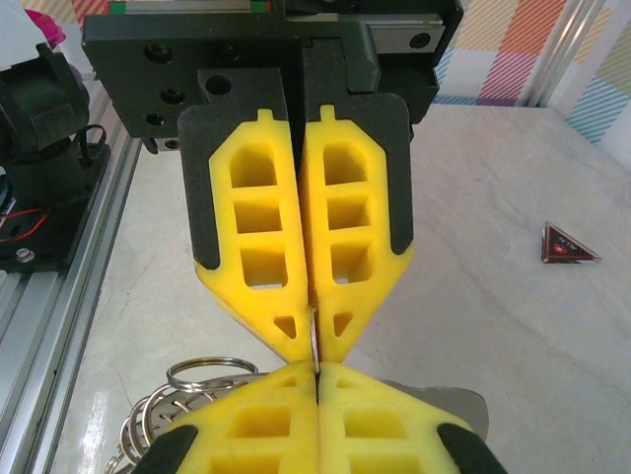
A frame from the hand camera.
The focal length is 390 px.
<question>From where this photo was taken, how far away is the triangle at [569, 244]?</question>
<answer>43.8 cm.</answer>
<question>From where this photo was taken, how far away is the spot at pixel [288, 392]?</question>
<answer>7.5 cm.</answer>
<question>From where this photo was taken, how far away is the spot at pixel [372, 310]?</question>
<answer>9.5 cm.</answer>
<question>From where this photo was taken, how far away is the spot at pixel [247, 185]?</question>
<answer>9.8 cm.</answer>
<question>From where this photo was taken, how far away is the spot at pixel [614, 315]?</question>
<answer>38.1 cm.</answer>
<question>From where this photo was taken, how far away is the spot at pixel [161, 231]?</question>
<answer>39.6 cm.</answer>
